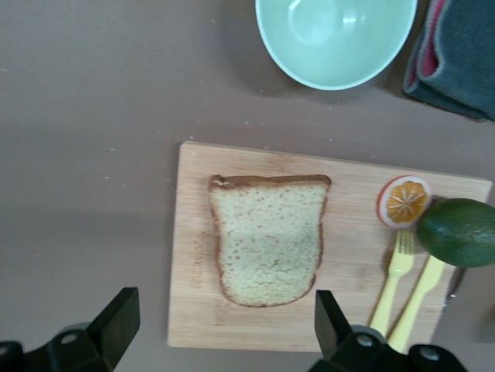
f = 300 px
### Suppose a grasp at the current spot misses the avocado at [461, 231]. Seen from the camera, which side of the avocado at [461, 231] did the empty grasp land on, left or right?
left

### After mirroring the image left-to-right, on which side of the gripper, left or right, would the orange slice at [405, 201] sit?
left

